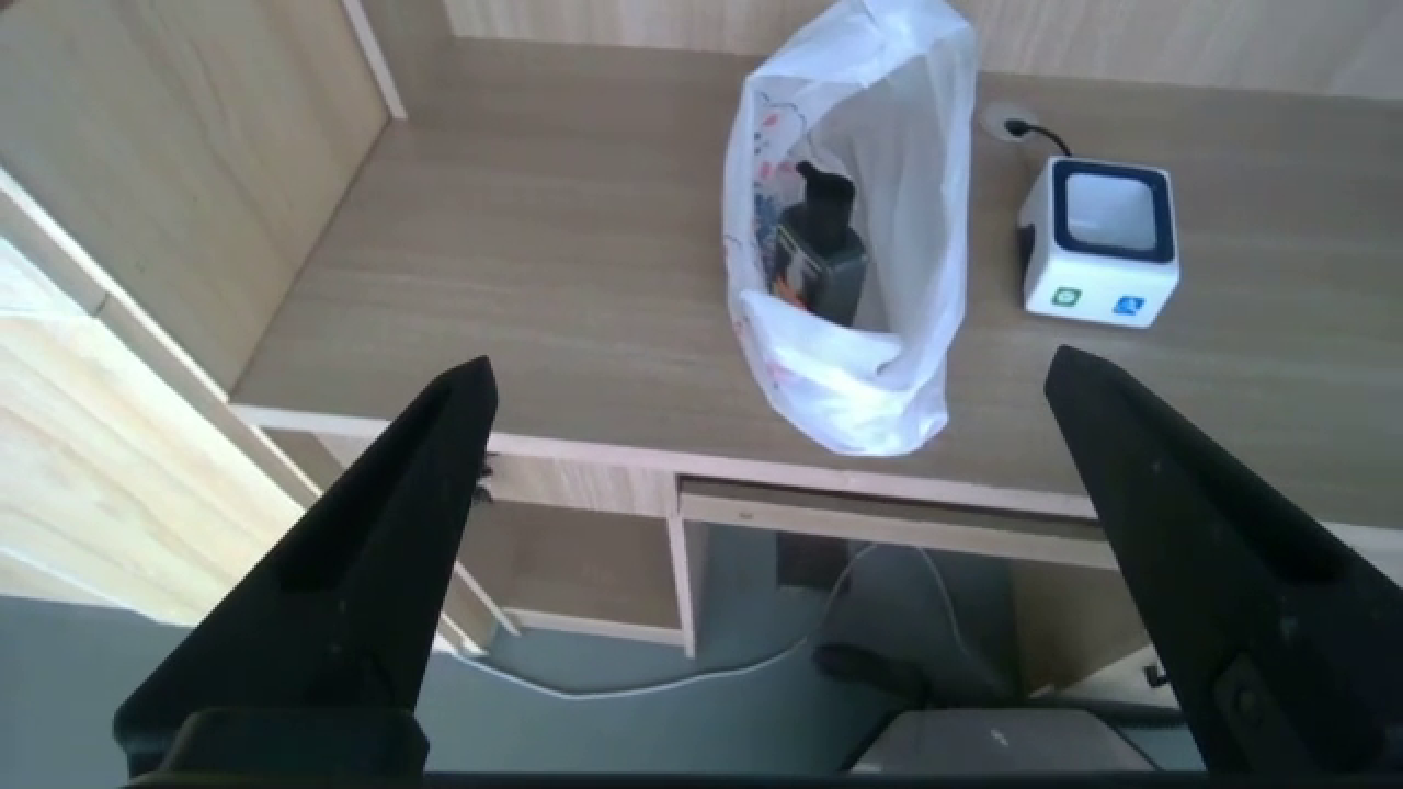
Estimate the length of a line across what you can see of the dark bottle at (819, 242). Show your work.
Physical size ≈ 5.7 cm
Edges: (779, 232), (864, 253)
Size in the image = sqrt((864 - 779)^2 + (253 - 232)^2) = 88 px
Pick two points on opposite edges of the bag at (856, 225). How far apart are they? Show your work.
Physical size ≈ 15.9 cm
Edges: (724, 218), (965, 231)
Size in the image = sqrt((965 - 724)^2 + (231 - 218)^2) = 241 px
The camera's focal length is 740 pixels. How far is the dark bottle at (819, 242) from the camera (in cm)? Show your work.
Depth = focal length * physical size / size in the image = 740 * 5.7 / 88 = 47.9 cm
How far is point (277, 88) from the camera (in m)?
0.54
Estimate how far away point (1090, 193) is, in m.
0.55
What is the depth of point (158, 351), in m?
0.47
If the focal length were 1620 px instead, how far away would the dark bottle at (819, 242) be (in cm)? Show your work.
Depth = focal length * physical size / size in the image = 1620 * 5.7 / 88 = 104.9 cm
